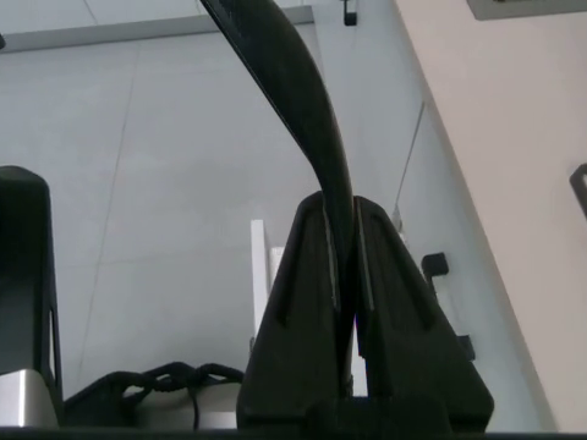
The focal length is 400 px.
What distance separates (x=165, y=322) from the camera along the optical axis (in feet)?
3.579

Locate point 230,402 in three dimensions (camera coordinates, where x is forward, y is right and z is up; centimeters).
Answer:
(76.1, -12.0, -35.1)

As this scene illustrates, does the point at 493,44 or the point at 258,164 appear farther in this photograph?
the point at 258,164

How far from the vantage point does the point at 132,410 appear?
0.746 m

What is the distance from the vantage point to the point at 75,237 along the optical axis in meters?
1.269

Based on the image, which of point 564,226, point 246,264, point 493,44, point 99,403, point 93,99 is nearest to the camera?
point 564,226

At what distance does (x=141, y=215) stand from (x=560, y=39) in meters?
1.185

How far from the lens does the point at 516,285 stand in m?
0.234

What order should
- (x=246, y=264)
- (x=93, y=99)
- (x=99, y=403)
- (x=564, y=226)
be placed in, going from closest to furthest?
(x=564, y=226)
(x=99, y=403)
(x=246, y=264)
(x=93, y=99)

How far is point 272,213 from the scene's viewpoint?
1202 mm

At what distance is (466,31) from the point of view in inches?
14.37

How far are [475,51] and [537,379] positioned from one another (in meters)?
0.280

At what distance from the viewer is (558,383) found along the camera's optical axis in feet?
0.672

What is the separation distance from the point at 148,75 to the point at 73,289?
2.893 ft

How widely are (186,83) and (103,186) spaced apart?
50.9cm

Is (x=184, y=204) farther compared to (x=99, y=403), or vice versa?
(x=184, y=204)

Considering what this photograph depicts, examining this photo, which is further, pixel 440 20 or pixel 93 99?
pixel 93 99

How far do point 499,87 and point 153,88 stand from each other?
1470 mm

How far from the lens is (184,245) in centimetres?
120.1

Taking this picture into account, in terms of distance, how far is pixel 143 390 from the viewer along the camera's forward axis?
750mm

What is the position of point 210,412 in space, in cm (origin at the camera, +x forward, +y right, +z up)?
(74.6, -15.5, -36.2)

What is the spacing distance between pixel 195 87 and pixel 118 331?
3.038 feet

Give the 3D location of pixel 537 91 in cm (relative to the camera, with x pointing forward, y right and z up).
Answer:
(32.2, 20.5, 10.9)
